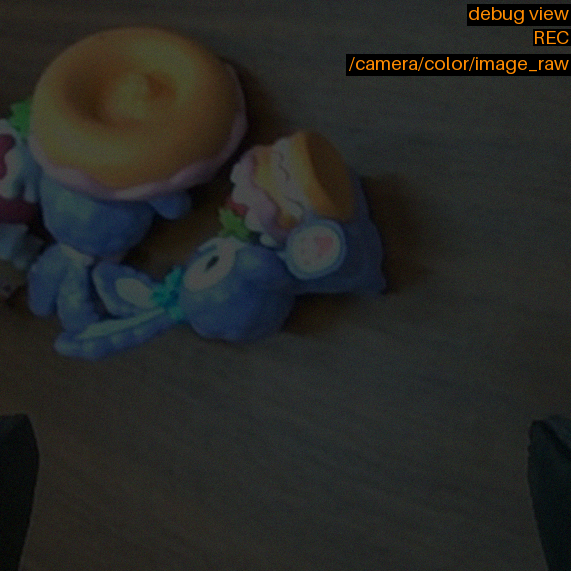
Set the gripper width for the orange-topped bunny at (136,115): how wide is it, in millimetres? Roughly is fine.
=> 59 millimetres
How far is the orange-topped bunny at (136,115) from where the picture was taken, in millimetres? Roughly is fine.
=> 249 millimetres
